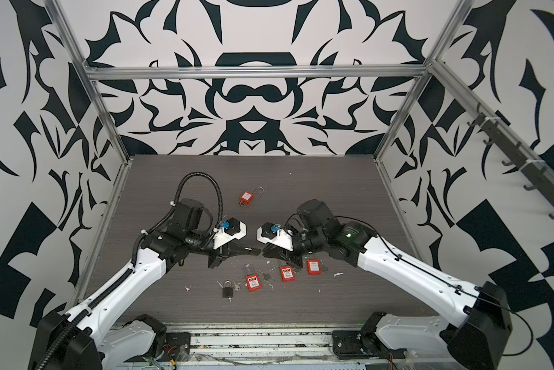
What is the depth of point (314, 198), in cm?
63.0
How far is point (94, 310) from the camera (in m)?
0.433
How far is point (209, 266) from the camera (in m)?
0.670
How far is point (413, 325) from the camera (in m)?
0.561
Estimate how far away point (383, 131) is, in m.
1.190
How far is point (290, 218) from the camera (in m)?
0.654
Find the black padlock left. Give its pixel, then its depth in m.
(228, 291), 0.852 m
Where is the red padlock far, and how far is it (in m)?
(247, 196), 1.081 m
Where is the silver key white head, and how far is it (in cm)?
(266, 277), 88.4 cm
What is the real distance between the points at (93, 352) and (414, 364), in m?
0.788
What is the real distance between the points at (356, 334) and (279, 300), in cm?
23.4
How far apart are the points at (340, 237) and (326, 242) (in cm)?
3.6
